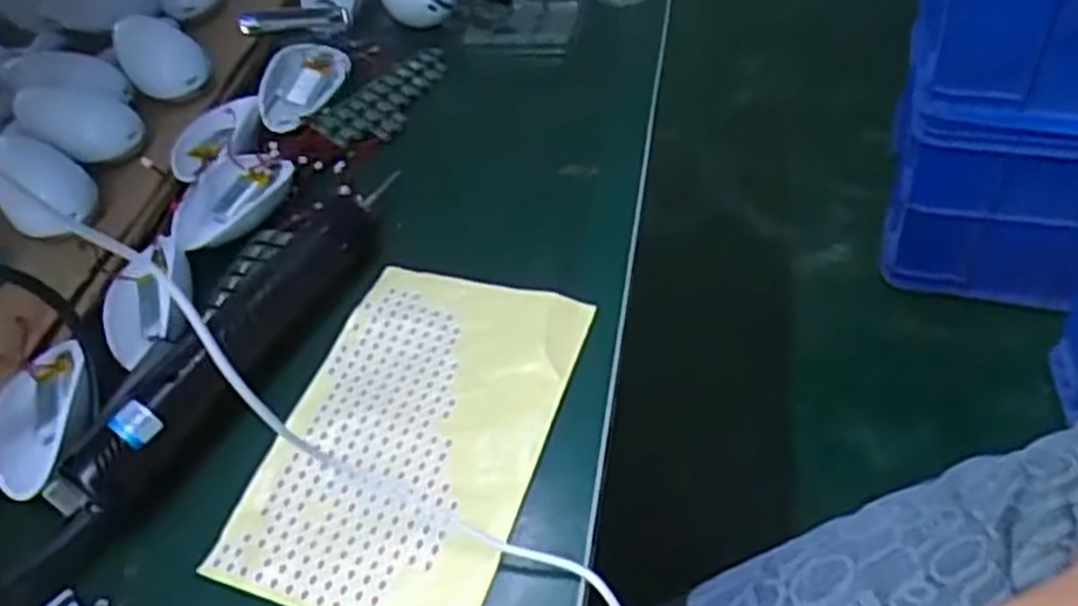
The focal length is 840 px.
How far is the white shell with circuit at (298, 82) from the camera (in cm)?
57.7
